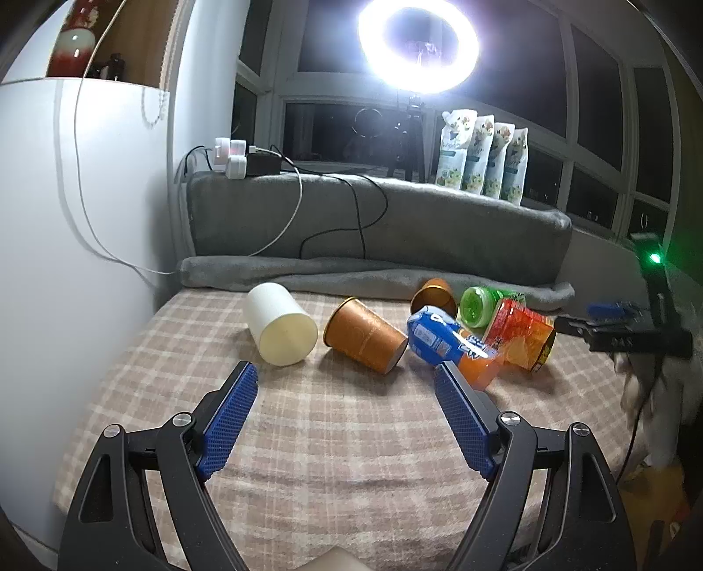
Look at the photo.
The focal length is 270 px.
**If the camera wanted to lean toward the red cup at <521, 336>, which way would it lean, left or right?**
right

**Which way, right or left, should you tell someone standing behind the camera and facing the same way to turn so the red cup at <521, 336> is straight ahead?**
right

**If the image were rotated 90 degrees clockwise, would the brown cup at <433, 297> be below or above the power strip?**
below

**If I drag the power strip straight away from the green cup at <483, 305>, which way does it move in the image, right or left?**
left

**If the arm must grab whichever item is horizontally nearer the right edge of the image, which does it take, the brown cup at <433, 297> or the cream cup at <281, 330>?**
the brown cup

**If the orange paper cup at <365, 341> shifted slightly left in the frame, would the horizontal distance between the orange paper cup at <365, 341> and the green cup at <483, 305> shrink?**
no

